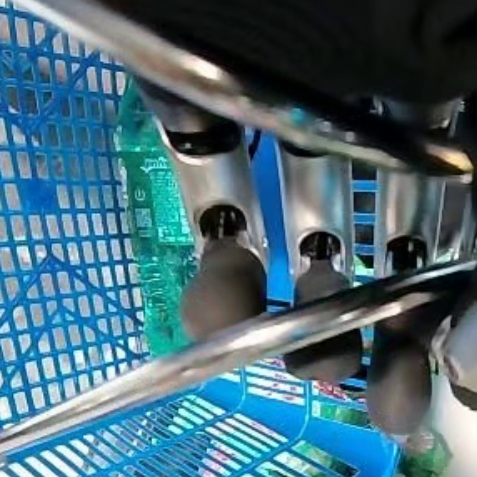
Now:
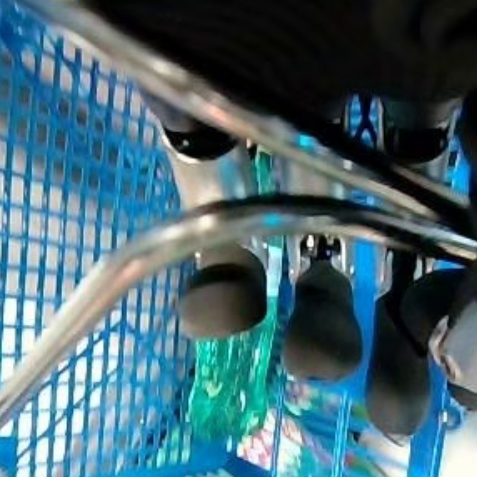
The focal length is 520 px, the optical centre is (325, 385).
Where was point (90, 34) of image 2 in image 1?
on the gripper
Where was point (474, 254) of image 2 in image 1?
on the gripper
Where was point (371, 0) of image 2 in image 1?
on the gripper
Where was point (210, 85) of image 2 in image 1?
on the gripper
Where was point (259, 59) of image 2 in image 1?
on the gripper
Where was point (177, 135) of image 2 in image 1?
on the gripper
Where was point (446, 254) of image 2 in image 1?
on the gripper
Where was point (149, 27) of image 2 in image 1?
on the gripper
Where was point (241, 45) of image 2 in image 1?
on the gripper
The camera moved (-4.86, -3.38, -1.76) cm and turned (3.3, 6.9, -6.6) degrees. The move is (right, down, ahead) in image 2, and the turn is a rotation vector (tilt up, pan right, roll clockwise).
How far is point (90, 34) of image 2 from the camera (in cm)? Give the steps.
Same point in image 1: it moves with the camera, so can't triangulate
Depth by eye ≈ 6.9 cm
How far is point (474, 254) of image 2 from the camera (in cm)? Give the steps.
Same point in image 1: it moves with the camera, so can't triangulate
Depth by eye ≈ 11.0 cm
